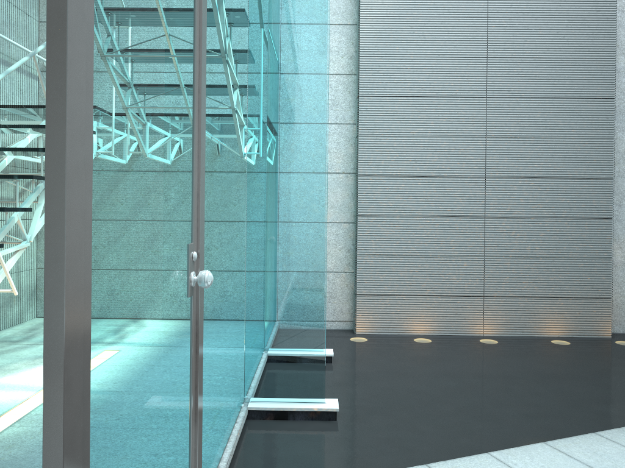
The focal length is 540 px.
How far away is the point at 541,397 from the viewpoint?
111 inches

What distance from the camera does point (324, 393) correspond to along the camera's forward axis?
2.52m

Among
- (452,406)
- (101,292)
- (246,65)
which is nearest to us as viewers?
(101,292)

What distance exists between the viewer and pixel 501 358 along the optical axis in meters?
3.58

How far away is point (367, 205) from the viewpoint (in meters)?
4.23

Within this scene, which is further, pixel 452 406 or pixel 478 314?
pixel 478 314

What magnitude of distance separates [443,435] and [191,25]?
1.91m

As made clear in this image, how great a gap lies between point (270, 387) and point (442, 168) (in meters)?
2.39

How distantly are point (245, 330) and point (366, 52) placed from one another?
2.59 m

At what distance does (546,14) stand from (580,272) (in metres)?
2.02

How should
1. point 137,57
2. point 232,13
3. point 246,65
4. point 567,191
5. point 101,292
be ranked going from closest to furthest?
point 101,292 < point 137,57 < point 232,13 < point 246,65 < point 567,191

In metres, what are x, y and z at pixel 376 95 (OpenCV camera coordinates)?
(0.50, -0.94, 4.24)

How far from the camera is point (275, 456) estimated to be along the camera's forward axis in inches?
82.7

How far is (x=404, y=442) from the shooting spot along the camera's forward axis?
225 centimetres

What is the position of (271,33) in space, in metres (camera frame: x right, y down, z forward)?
(-0.19, -0.84, 2.51)

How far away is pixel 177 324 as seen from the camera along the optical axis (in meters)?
1.33

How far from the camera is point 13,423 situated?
7.35 feet

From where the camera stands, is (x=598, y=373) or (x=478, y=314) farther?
(x=478, y=314)

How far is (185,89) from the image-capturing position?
1379mm

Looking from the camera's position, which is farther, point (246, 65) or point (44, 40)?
point (44, 40)

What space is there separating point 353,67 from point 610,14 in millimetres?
2016

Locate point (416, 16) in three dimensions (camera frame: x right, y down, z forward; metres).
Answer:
(0.81, -1.55, 4.21)

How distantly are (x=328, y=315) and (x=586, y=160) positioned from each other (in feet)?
7.76
